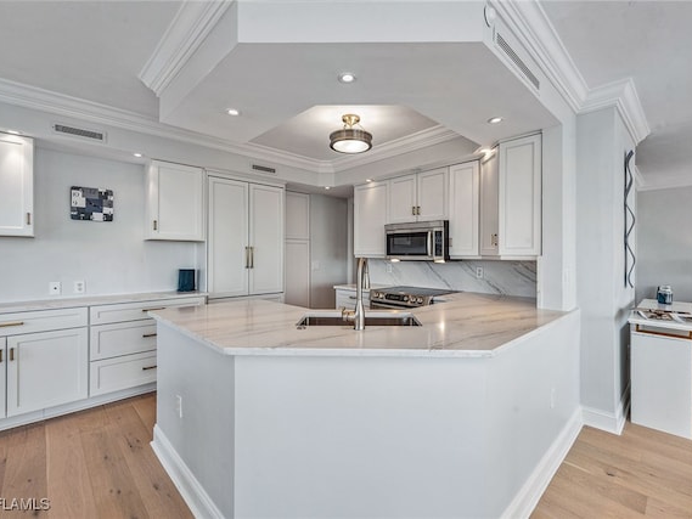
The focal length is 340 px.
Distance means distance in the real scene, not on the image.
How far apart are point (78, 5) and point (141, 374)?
2.81 m

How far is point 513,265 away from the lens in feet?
11.3

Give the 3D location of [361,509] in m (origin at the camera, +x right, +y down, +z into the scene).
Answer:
(0.07, 1.06, 1.44)

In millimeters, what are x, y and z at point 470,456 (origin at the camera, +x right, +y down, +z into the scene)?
(520, 824, 1408)

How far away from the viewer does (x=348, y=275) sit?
5.58 m

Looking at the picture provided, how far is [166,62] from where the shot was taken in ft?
6.87

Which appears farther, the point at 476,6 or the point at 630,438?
the point at 630,438

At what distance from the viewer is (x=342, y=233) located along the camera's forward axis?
5558mm

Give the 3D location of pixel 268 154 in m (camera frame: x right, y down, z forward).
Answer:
(-0.90, -1.21, 3.97)

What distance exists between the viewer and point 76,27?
6.30 feet

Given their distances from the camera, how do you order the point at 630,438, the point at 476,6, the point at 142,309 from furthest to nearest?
1. the point at 142,309
2. the point at 630,438
3. the point at 476,6

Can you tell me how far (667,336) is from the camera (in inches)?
95.5

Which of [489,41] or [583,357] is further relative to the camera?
[583,357]

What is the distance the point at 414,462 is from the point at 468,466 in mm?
228

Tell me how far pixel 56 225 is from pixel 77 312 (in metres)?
0.88

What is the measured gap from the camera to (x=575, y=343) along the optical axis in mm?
2499

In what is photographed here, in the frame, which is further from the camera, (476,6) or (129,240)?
(129,240)

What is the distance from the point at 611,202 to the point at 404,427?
2232 mm

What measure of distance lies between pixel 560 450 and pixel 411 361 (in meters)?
1.52

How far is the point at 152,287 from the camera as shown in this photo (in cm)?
363

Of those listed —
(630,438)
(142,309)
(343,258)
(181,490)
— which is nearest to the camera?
(181,490)

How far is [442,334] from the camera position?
1.63m

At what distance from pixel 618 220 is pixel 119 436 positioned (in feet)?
13.1
